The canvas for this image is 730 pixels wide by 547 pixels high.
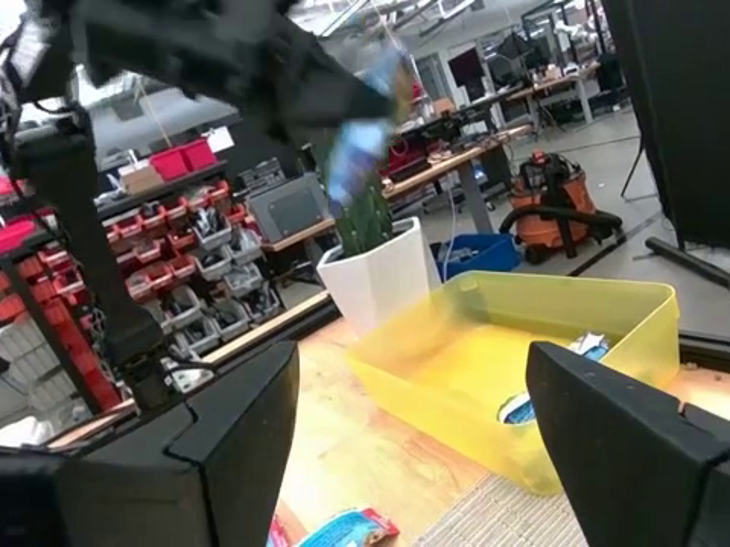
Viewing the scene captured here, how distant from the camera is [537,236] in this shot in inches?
115.00

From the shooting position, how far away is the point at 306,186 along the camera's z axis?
2.456 meters

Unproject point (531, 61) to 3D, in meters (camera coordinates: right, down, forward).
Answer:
(1.884, -2.403, 5.559)

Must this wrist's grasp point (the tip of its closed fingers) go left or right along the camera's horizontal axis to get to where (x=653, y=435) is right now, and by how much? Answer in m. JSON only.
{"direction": "right", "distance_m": 0.028}

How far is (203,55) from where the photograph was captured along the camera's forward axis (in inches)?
12.06

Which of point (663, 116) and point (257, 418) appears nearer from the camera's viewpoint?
point (257, 418)

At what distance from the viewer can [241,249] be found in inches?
90.32

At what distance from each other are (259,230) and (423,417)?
6.796 feet

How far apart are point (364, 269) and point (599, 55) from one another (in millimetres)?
6242

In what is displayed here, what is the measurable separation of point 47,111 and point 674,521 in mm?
628

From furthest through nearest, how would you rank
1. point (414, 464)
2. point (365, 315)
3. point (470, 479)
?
1. point (365, 315)
2. point (414, 464)
3. point (470, 479)

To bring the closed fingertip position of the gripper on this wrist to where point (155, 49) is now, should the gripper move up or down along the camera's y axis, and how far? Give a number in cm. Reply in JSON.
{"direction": "up", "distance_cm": 16.0}

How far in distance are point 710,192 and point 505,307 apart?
2.131 metres

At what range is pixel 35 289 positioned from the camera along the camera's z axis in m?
2.273

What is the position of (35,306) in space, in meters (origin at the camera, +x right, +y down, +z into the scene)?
(-1.527, 0.151, 2.268)

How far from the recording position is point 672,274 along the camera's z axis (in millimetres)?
2223

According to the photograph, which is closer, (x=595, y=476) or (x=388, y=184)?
(x=595, y=476)

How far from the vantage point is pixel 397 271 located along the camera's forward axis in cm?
54.6

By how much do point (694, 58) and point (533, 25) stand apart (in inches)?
160.39

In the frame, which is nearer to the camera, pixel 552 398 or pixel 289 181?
pixel 552 398

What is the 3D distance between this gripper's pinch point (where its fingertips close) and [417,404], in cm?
31.7

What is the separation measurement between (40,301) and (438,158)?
2.271 metres

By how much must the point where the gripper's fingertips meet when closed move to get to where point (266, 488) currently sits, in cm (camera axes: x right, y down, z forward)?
(-2.7, 1.7, -2.7)

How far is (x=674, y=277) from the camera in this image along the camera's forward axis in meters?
2.189

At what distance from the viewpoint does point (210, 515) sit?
0.060 meters

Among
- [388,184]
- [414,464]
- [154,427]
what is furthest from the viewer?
[388,184]

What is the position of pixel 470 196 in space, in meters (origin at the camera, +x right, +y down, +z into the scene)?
(0.695, -0.505, 3.246)
